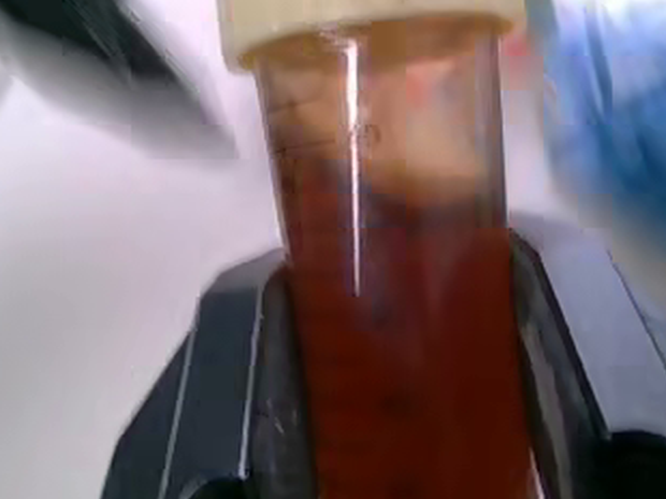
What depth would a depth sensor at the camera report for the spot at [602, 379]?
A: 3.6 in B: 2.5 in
B
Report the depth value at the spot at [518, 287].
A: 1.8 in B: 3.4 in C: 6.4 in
B
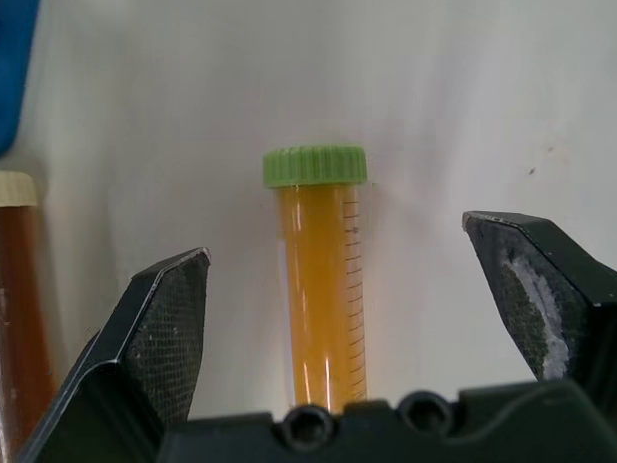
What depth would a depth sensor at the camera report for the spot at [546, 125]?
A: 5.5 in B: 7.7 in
A
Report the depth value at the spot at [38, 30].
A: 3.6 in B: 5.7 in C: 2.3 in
B
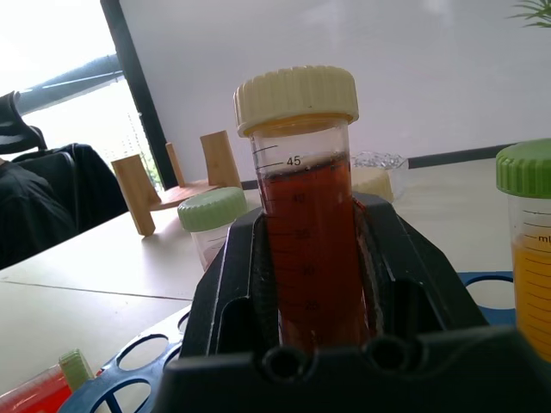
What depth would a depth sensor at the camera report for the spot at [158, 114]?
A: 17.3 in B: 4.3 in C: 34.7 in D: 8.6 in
C
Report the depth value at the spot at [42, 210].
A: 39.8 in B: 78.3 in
A
